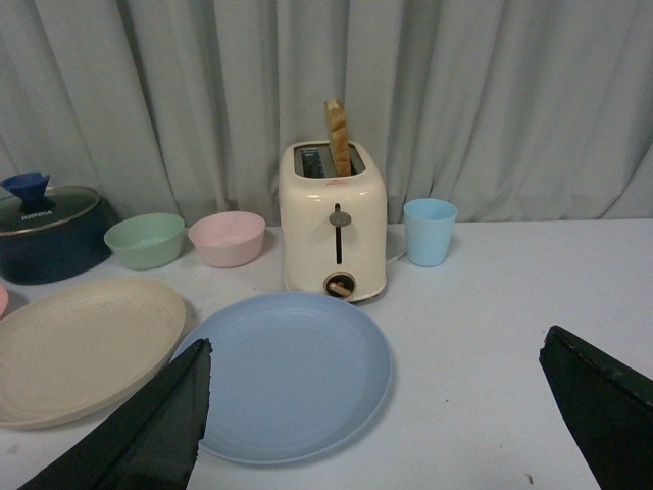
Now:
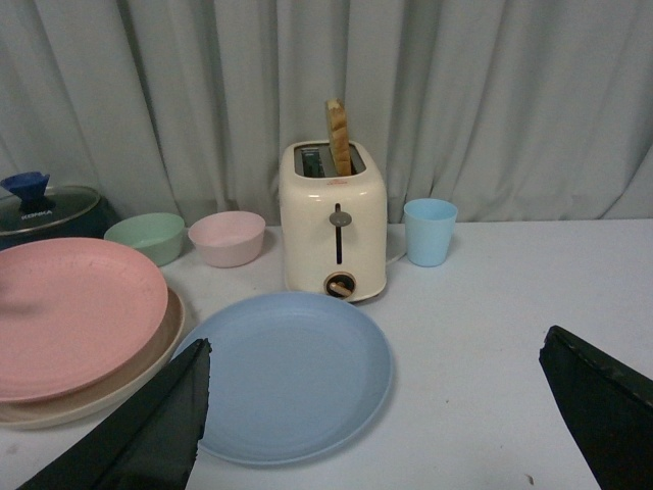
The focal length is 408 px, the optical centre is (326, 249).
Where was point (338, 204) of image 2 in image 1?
[337, 204]
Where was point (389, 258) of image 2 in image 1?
[388, 258]
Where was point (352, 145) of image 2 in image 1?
[352, 145]
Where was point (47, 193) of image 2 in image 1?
[47, 193]
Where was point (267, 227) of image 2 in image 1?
[267, 227]
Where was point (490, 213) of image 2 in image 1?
[489, 213]
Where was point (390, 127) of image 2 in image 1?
[389, 127]
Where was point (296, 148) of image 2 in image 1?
[296, 148]
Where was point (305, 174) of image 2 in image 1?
[305, 174]
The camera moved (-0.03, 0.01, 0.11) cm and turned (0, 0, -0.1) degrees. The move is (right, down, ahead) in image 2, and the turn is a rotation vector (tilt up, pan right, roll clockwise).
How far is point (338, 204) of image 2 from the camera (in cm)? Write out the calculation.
Match in image 1: (337, 204)
Lens distortion: small
Without the rotation = (337, 204) rotated by (0, 0, 0.1) degrees = (337, 204)
Disparity in x = 337 - 338 = -1 px, too small to triangulate
Estimated depth ≈ 45.4 cm
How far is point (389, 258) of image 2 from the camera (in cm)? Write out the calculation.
Match in image 1: (388, 258)
Lens distortion: small
Without the rotation = (388, 258) rotated by (0, 0, 0.1) degrees = (388, 258)
Disparity in x = 388 - 389 = -1 px, too small to triangulate
Estimated depth ≈ 62.2 cm
